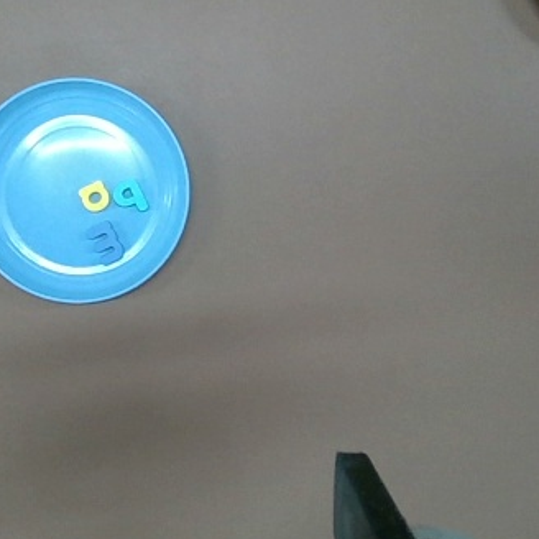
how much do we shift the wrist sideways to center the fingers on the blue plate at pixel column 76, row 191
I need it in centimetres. left 9.2 centimetres
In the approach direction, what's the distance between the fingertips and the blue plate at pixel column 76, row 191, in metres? approximately 0.417 metres
